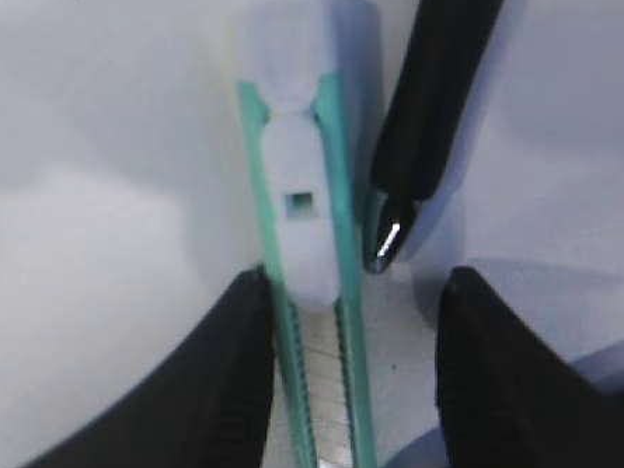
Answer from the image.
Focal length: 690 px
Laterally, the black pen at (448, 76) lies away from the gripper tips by 1.5 cm right.
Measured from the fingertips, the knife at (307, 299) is 1.3 cm away.
